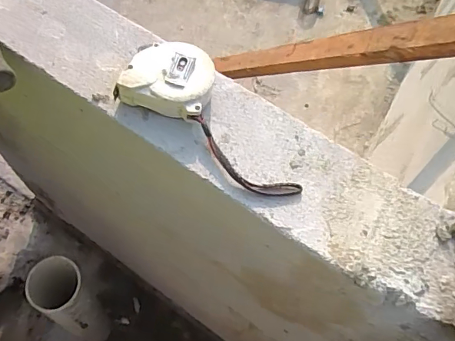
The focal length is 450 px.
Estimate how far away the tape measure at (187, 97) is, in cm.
37.5
